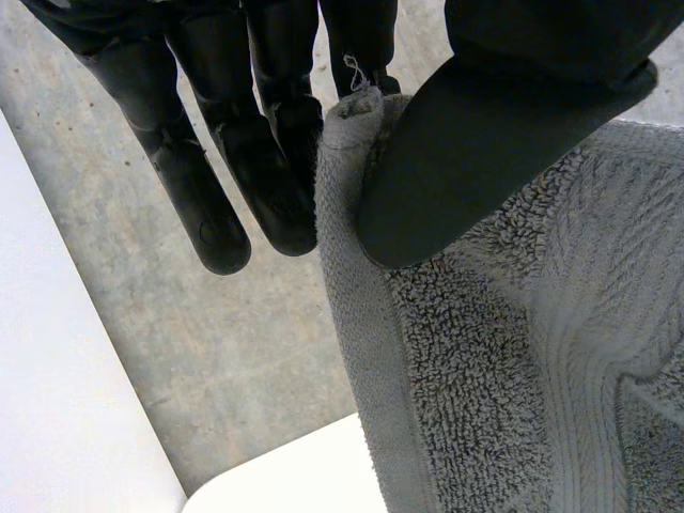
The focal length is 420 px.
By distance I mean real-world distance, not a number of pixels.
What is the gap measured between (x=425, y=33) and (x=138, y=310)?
1.903 feet

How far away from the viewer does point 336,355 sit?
63.1cm

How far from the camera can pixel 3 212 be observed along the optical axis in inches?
19.25

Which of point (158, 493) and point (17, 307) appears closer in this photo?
point (17, 307)

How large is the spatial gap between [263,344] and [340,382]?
0.129 meters

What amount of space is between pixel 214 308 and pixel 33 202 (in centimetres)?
27.5

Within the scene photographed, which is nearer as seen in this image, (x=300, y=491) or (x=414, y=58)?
(x=300, y=491)

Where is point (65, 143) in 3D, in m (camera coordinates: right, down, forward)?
(-0.389, -0.163, 0.583)

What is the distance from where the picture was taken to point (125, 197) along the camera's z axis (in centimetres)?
59.4

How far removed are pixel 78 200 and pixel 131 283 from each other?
0.138 m

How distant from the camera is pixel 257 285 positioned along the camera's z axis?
61.6 cm

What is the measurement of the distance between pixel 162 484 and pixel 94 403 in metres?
0.155

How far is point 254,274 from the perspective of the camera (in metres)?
0.615

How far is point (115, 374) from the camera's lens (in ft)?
1.872

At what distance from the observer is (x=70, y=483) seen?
0.413 m

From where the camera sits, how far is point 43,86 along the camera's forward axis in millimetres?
575

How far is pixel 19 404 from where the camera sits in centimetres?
39.8

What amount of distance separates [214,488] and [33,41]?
26.30 inches

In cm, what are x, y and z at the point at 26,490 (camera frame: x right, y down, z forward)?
(-27.8, 20.2, 36.6)

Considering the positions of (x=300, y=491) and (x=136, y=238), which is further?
(x=136, y=238)

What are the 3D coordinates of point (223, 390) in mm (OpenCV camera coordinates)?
(-177, 194, 620)
